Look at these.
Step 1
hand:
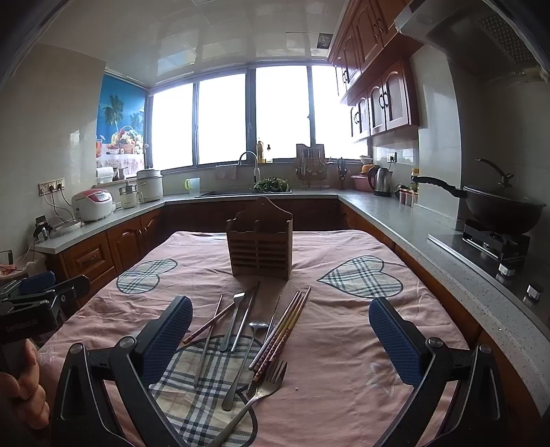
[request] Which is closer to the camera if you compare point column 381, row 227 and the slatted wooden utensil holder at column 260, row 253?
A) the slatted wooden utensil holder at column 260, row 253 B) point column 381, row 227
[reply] A)
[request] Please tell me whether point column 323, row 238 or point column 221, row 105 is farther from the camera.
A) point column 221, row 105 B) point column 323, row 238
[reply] A)
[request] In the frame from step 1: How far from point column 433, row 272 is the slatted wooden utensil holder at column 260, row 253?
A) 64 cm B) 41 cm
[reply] B)
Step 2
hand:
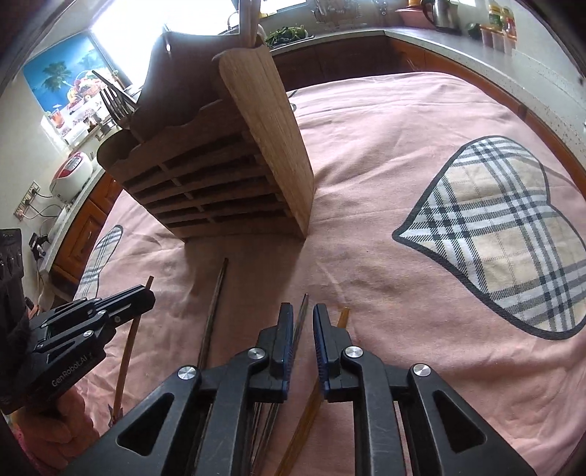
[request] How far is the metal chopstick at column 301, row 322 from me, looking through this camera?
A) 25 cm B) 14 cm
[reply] B)
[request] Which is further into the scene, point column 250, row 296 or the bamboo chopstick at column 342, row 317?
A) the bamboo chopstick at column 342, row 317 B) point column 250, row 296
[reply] B)
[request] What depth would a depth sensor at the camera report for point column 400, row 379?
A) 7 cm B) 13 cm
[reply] A)
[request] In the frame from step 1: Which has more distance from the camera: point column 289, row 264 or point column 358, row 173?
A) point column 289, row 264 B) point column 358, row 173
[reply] B)
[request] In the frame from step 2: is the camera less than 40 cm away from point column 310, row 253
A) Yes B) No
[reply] A)
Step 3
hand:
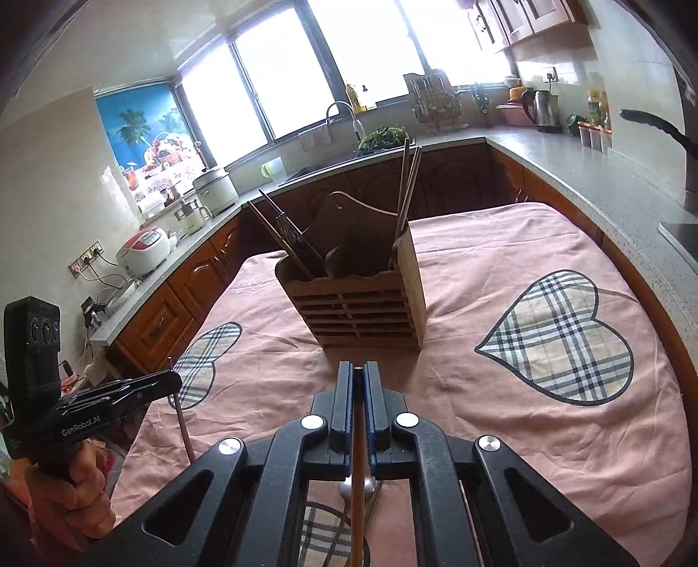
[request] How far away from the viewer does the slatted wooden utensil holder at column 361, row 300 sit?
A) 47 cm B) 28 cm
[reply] B)
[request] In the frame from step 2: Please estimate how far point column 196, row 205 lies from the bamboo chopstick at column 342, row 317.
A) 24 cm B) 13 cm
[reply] B)
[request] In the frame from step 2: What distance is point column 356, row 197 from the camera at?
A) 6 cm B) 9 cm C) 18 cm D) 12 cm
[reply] C)
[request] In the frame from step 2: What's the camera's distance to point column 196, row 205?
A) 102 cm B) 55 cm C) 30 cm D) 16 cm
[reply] D)
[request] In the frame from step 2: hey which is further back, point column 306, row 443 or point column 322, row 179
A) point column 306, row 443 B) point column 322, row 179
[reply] B)
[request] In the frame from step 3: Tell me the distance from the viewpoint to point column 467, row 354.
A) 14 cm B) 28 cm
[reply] B)
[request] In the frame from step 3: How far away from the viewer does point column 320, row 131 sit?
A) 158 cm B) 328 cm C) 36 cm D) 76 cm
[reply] A)
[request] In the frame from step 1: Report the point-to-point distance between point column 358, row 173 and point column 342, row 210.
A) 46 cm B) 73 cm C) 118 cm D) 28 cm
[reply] B)
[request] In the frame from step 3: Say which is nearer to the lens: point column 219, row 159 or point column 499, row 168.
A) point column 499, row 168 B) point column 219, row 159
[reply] A)
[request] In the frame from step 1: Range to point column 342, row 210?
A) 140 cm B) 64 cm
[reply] A)
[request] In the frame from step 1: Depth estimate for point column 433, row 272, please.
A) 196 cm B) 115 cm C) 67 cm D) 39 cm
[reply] D)
